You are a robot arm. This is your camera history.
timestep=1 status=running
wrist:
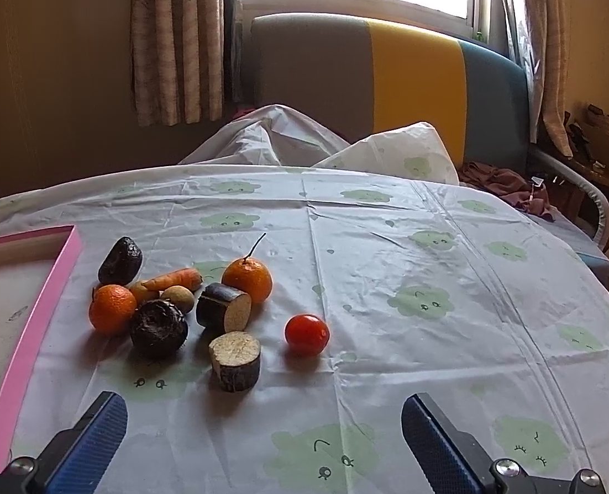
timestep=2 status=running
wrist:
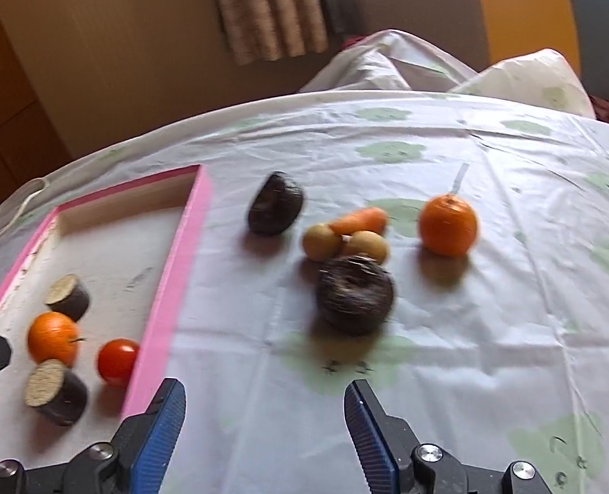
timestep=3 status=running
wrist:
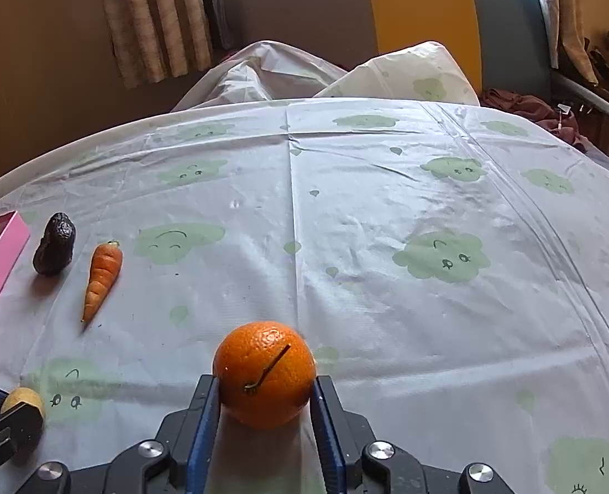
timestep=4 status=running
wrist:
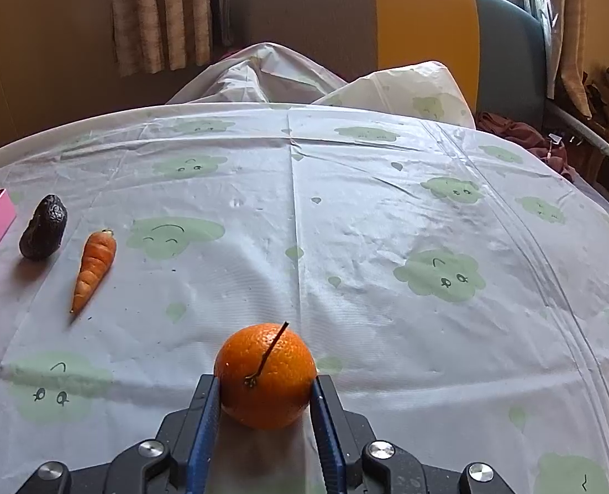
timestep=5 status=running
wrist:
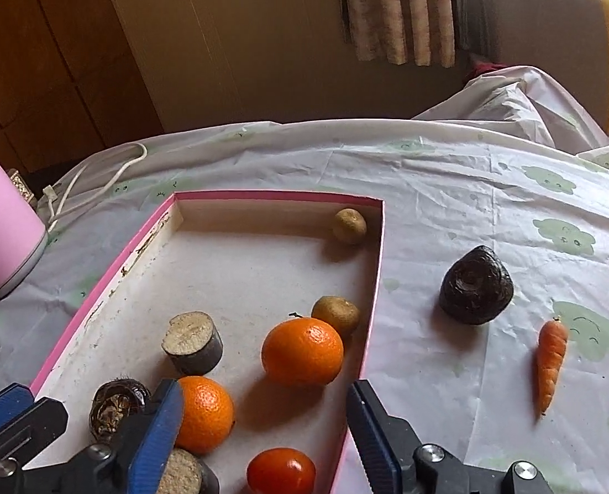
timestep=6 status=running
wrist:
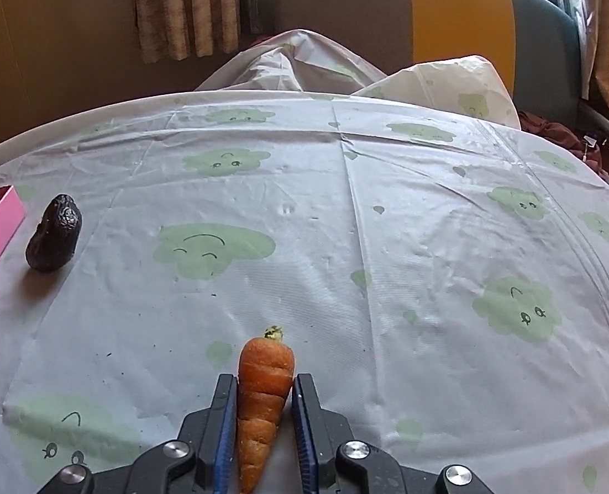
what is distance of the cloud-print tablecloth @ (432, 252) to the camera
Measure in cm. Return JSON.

{"result_cm": 18.5}

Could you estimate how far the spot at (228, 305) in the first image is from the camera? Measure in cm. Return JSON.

{"result_cm": 22.1}

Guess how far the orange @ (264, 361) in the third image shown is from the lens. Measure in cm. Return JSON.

{"result_cm": 11.1}

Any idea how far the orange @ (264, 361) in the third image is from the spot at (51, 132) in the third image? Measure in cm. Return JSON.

{"result_cm": 152.0}

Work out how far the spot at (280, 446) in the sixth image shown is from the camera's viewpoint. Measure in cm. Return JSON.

{"result_cm": 10.4}

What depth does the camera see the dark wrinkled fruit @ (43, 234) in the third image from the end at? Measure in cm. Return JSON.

{"result_cm": 18.0}

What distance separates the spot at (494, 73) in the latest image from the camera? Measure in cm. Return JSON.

{"result_cm": 48.1}

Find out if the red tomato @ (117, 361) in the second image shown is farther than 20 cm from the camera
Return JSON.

{"result": false}

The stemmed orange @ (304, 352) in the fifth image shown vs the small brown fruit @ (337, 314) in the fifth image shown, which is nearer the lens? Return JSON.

{"result": "stemmed orange"}

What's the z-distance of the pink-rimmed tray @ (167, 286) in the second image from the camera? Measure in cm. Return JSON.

{"result_cm": 19.3}

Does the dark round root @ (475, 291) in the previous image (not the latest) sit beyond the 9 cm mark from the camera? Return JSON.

{"result": true}

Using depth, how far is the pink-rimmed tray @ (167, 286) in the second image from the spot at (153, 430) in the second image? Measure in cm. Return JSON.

{"result_cm": 12.6}

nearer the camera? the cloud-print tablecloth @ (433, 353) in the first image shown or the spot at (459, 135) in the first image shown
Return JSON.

{"result": "cloud-print tablecloth @ (433, 353) in the first image shown"}

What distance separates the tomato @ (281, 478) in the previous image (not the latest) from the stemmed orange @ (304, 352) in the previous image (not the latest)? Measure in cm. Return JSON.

{"result_cm": 5.9}

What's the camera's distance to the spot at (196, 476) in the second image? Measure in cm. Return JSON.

{"result_cm": 12.4}

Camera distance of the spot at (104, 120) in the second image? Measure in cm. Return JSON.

{"result_cm": 132.8}

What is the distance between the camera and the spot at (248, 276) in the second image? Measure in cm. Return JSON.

{"result_cm": 22.2}

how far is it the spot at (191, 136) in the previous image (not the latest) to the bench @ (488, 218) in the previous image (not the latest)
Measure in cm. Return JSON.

{"result_cm": 40.4}

